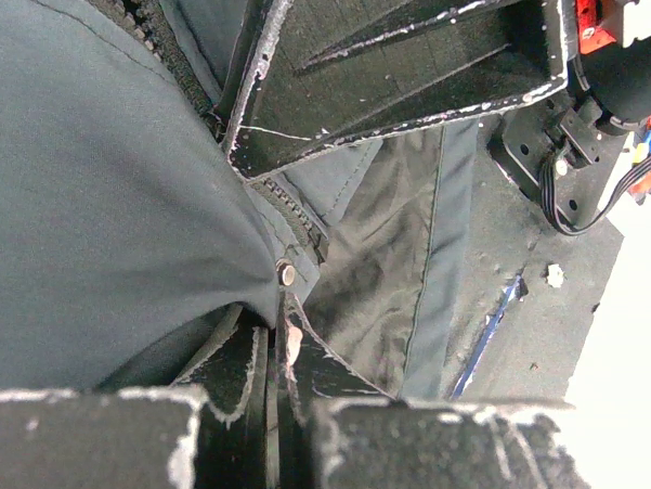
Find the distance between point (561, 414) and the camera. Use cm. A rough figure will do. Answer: 3 cm
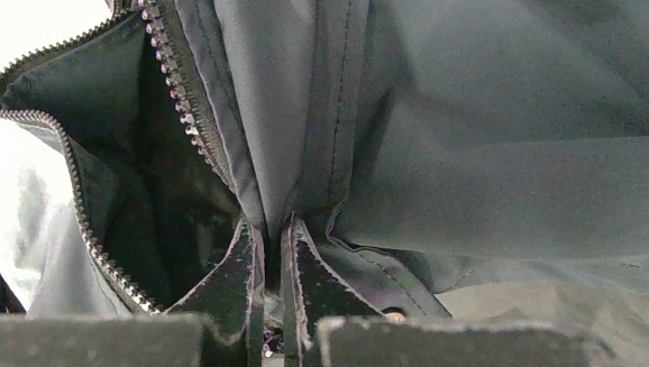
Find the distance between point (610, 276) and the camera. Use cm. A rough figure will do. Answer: 17 cm
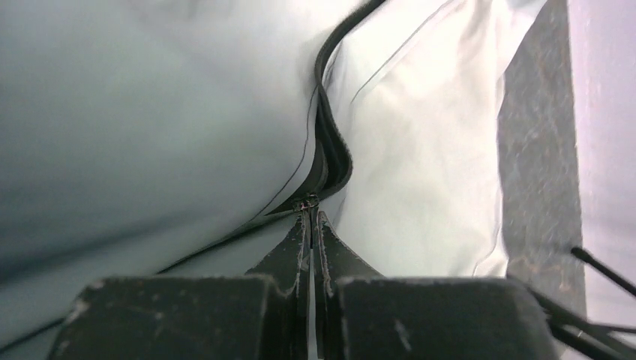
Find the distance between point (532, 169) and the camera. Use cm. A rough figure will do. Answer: 40 cm
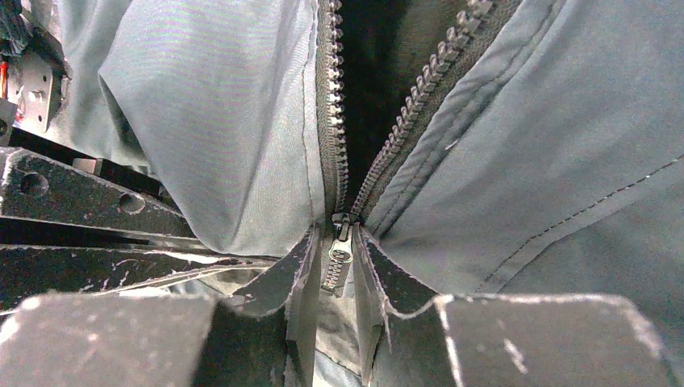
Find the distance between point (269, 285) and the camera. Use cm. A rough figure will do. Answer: 8 cm
